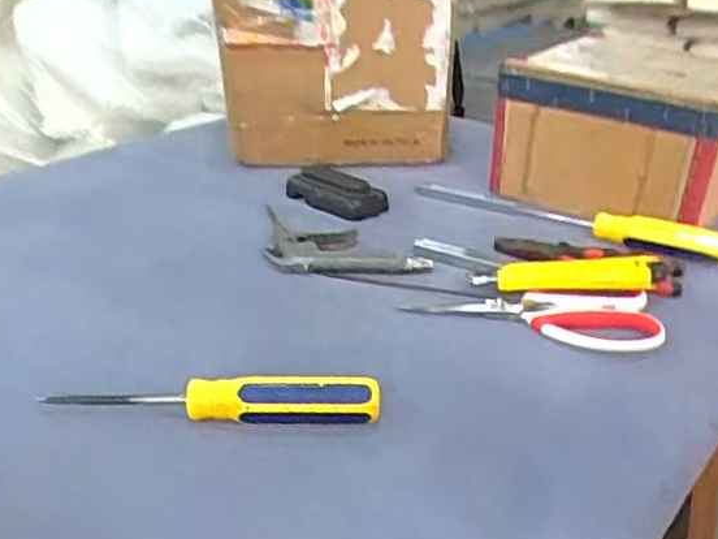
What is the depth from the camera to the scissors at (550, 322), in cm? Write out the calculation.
Edge pixels: (404, 312), (647, 312)
True size across the line of sight ~ 17.9 cm
Apparent size = 647 - 404 = 243 px
Focal length ~ 770 px
Distance from the camera = focal length * true size / apparent size = 770 * 17.9 / 243 = 56.7 cm
